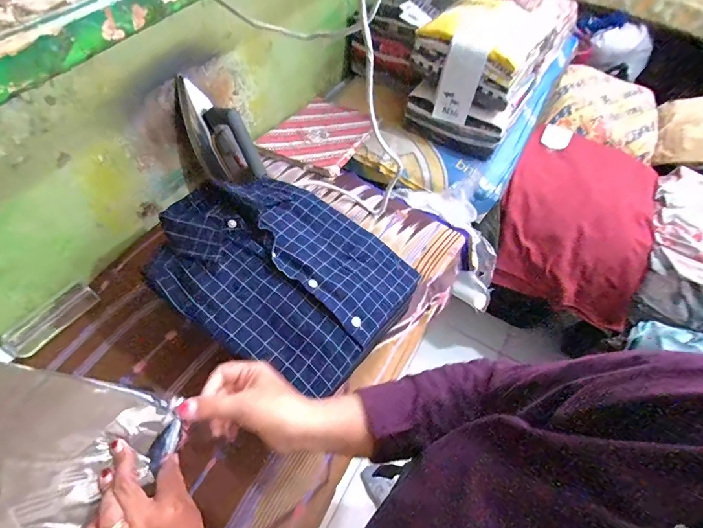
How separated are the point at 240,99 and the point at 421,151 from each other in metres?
0.454

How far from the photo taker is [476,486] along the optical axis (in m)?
0.338

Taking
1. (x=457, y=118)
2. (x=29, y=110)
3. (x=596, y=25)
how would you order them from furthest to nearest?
(x=596, y=25), (x=457, y=118), (x=29, y=110)

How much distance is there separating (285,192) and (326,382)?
0.293m

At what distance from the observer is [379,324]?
1.631 ft

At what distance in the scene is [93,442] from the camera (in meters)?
0.372

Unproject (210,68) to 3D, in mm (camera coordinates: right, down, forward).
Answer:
(-261, -361, 678)

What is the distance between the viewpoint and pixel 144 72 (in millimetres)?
577

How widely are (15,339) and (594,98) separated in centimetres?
175.8

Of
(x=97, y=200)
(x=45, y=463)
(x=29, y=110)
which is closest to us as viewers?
(x=45, y=463)

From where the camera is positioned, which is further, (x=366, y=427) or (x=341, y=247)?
(x=341, y=247)

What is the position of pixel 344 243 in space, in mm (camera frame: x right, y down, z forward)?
(-11, -30, 547)

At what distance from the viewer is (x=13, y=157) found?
476 millimetres

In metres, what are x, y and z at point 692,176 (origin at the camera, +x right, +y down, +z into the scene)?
(1.032, -0.264, 1.106)

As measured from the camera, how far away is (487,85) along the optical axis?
2.622 feet

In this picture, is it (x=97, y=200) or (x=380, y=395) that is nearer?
(x=380, y=395)

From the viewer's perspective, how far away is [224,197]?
1.789ft

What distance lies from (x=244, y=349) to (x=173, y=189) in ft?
1.450

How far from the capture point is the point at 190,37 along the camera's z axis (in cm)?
60.7

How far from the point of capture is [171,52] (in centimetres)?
59.4

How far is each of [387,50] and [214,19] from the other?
50.3 centimetres

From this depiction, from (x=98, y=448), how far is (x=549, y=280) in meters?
1.114

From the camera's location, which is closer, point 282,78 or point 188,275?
point 188,275
